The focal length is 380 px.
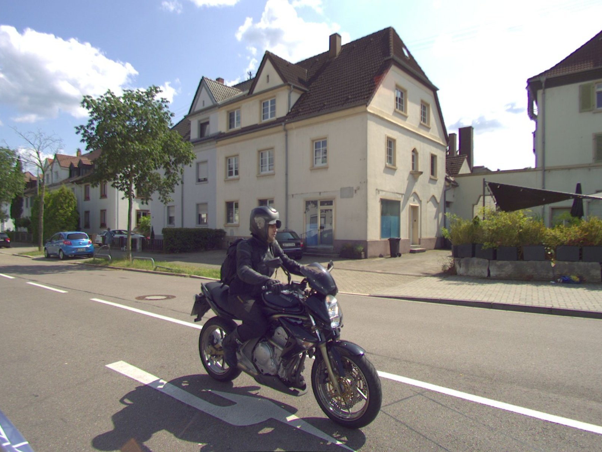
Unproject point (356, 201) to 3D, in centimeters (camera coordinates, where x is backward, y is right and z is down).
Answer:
(-1848, 273, -116)

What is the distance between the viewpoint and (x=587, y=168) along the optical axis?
74.7 ft

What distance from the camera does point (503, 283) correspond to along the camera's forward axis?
10595 mm

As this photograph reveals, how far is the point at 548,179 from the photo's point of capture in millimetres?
23888

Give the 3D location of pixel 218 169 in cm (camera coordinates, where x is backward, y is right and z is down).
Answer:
(-2567, -567, -376)

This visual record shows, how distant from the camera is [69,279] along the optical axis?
38.9 feet

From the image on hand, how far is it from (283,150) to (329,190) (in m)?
4.18

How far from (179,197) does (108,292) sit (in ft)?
67.8

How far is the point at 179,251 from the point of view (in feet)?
76.0

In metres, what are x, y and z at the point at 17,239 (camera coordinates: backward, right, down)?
(-46.54, -36.14, 1.70)

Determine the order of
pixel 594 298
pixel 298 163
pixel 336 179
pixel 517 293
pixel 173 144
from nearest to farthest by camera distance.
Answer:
pixel 594 298 → pixel 517 293 → pixel 173 144 → pixel 336 179 → pixel 298 163

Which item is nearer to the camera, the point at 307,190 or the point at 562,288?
the point at 562,288

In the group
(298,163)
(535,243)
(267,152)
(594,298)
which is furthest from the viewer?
(267,152)

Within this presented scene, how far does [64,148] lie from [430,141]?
78.8 feet

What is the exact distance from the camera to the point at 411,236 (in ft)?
72.2

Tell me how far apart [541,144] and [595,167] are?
10.2 ft

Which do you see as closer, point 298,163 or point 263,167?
point 298,163

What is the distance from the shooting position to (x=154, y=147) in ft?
50.3

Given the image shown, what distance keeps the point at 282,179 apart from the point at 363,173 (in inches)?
211

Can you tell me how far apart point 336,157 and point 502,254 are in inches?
390

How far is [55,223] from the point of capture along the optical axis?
113 ft

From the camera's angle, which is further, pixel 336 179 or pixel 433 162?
pixel 433 162

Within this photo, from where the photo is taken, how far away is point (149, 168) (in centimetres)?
1771
